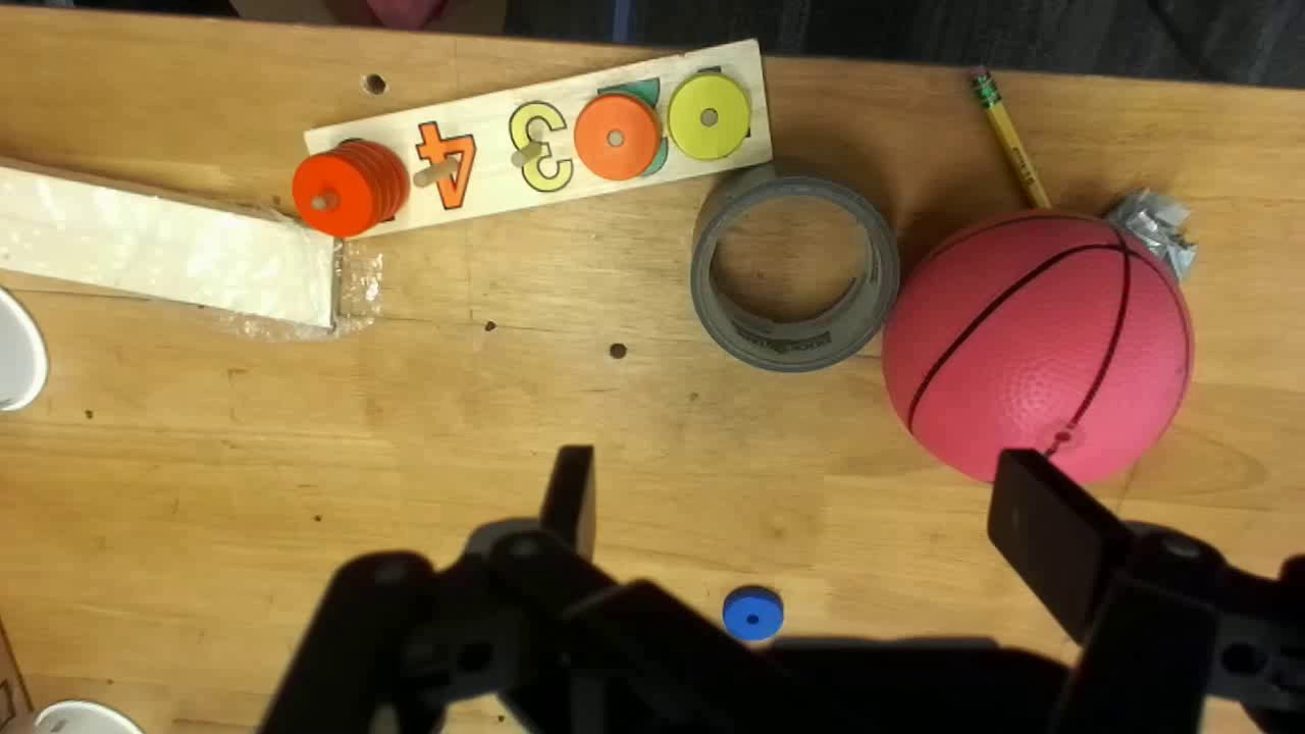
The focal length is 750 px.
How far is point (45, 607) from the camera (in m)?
0.521
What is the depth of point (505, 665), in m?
0.114
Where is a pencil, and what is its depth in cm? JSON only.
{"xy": [985, 88], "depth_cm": 32.9}
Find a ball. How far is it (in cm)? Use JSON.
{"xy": [1040, 322], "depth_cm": 27.2}
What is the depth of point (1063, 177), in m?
0.350
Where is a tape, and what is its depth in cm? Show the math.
Pixel: (808, 345)
Opposite edges: (693, 238), (889, 308)
Size in pixels = √((889 − 693)² + (308 − 238)²) = 208 px
Actual size ≈ 9.4 cm
Distance from the camera = focal length × actual size / size in pixels = 750 × 9.4 / 208 = 33.9 cm
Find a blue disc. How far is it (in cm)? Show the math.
Pixel: (754, 608)
Opposite edges: (723, 613), (782, 613)
Size in pixels = 782 − 723 = 59 px
Actual size ≈ 3.7 cm
Distance from the camera = focal length × actual size / size in pixels = 750 × 3.7 / 59 = 47.0 cm
